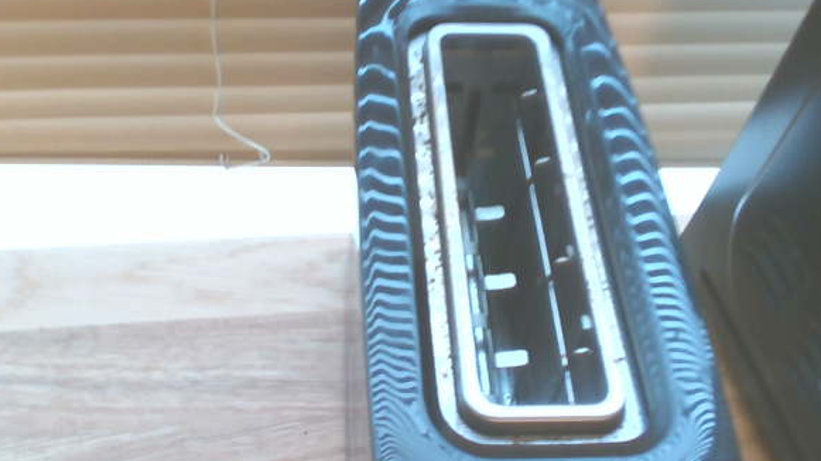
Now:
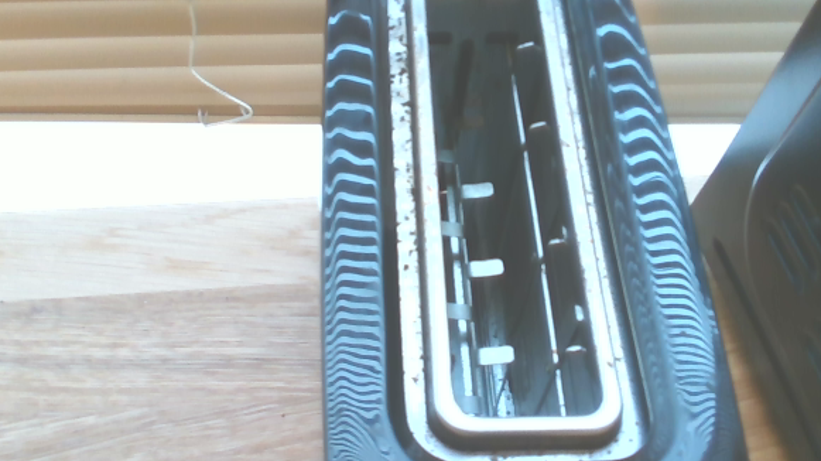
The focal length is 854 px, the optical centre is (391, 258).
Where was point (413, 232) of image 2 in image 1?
[437, 251]
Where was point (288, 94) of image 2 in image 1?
[304, 139]
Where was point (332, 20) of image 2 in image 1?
[361, 72]
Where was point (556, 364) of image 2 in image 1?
[565, 366]
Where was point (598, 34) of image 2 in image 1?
[592, 85]
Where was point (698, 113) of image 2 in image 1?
[681, 158]
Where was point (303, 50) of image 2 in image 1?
[319, 99]
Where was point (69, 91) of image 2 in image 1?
[102, 136]
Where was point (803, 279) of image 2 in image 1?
[779, 302]
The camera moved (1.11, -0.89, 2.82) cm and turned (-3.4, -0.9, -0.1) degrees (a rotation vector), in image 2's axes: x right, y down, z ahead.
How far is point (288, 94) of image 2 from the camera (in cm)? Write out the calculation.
Same point in image 1: (304, 139)
Lens distortion: small
Corrected for the turn = (304, 139) rotated by (3.4, 0.9, 0.1) degrees = (317, 87)
Disparity in x = 317 - 288 = 29 px
Pixels from centre = 317 - 391 = -74 px
Depth = (focal length * move right - pixels from centre * move ahead) / disparity = (854 * 1.11 - (-74) * 2.82) / 29 = (947.94 - (-208.68)) / 29 = 1156.62 / 29 = 39.9 cm
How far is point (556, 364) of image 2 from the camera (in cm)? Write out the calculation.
Same point in image 1: (565, 366)
Lens distortion: small
Corrected for the turn = (565, 366) rotated by (3.4, 0.9, 0.1) degrees = (578, 315)
Disparity in y = 315 - 364 = -49 px
Pixels from centre = 315 - 258 = 57 px
Depth = (focal length * move down - pixels from centre * move ahead) / disparity = (854 * (-0.89) - 57 * 2.82) / (-49) = (-760.06 - 160.74) / (-49) = -920.8 / (-49) = 18.8 cm
